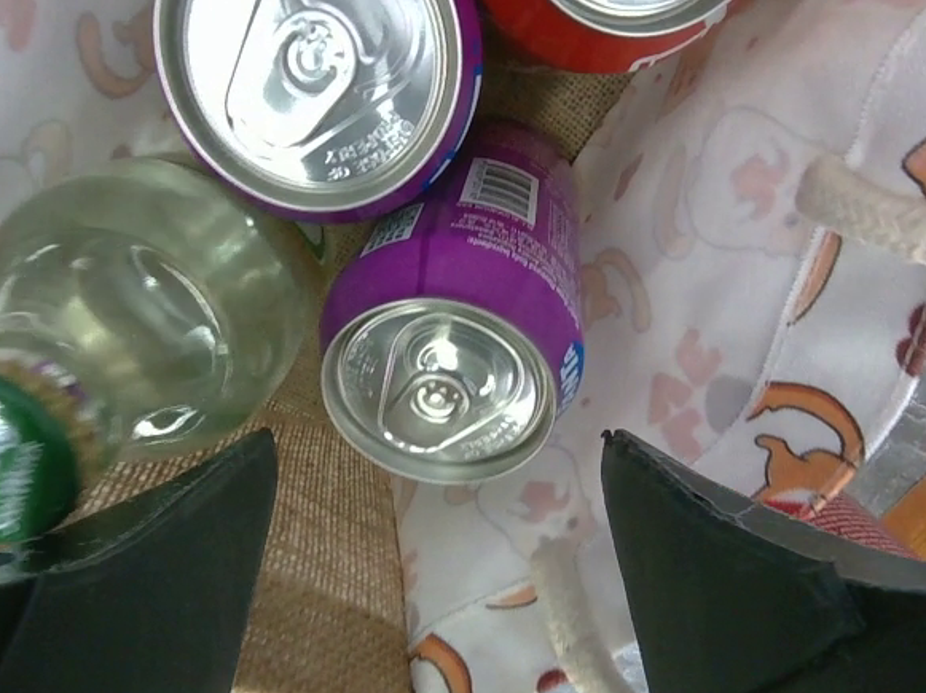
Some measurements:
How wide does the purple can at (453, 324) measure?
[A] 5.7 cm
[B] 3.0 cm
A
Depth of the purple can at (453, 324) from the viewer?
[A] 13.1 cm
[B] 23.1 cm
A
How far away does the red can at (601, 35) sit from the point where this was shot?
[A] 12.0 cm
[B] 40.9 cm
[C] 75.3 cm
[D] 22.2 cm
A
